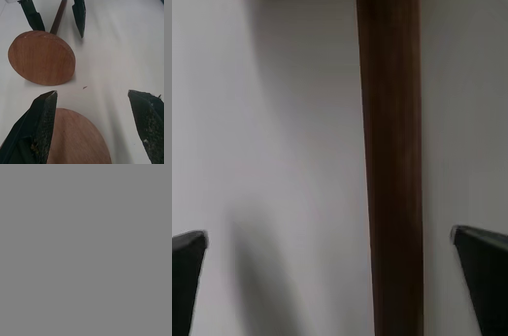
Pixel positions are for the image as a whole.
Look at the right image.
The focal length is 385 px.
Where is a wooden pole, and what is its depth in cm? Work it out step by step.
Position in the image: (390, 207)
Endpoints: (369, 206), (422, 204)
Size in the image = √((422 - 369)² + (206 - 204)²) = 53 px
Physical size ≈ 1.2 cm
Depth = focal length × physical size / size in the image = 385 × 1.2 / 53 = 8.7 cm
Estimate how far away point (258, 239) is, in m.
0.120
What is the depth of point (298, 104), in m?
0.114
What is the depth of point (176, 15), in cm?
11.7
